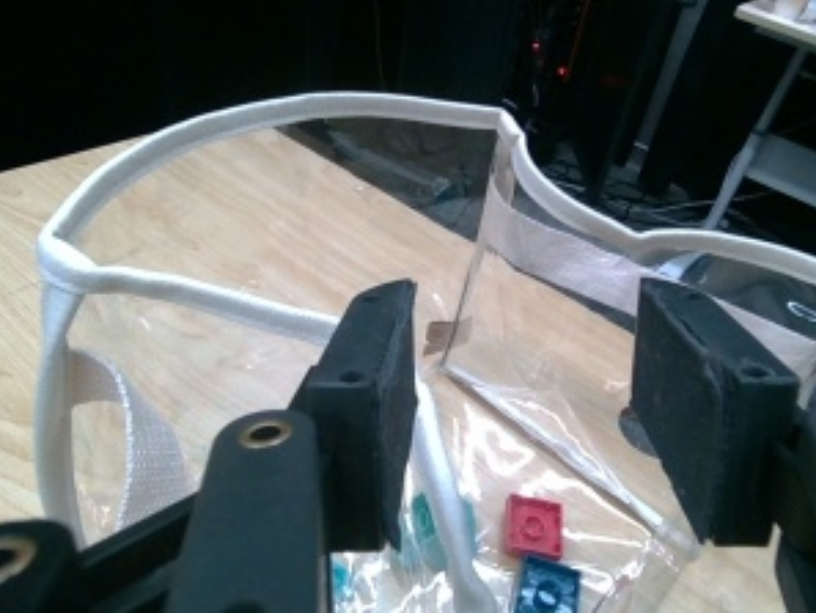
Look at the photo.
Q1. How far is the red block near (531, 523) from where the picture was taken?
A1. 0.330 meters

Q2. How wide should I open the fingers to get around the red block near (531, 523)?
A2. 0.031 meters

